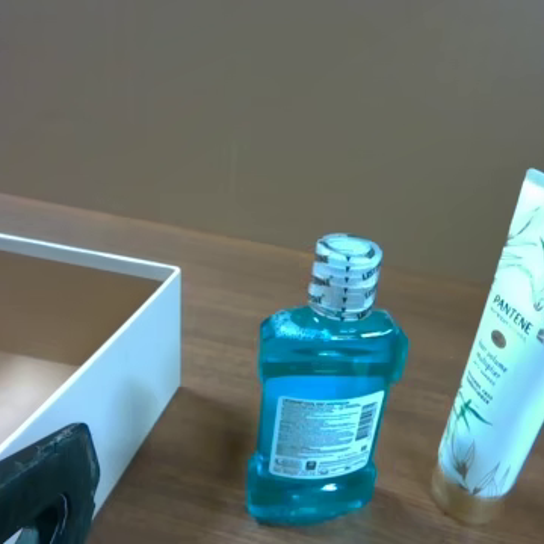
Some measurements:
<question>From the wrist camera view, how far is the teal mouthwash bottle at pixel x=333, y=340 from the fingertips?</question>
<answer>137 mm</answer>
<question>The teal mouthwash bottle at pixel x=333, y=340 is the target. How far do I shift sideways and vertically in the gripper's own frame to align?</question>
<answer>5 mm to the left and 55 mm down</answer>
